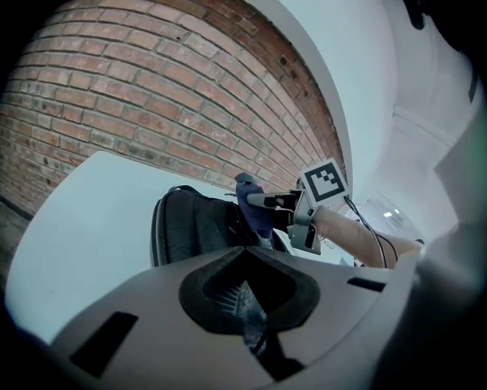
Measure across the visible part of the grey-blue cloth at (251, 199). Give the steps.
True size ≈ 17.2 cm
Opposite edges: (241, 173), (267, 239)
Size in pixels = sqrt((267 - 241)^2 + (239 - 173)^2) = 71 px
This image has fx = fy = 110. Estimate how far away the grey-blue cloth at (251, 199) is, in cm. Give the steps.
Depth = focal length * true size / size in pixels = 110 * 17.2 / 71 = 26.6 cm
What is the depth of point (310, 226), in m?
0.18
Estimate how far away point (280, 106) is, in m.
0.42
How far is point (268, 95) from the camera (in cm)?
37.7
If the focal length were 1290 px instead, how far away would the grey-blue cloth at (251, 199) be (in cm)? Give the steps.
Depth = focal length * true size / size in pixels = 1290 * 17.2 / 71 = 312.5 cm
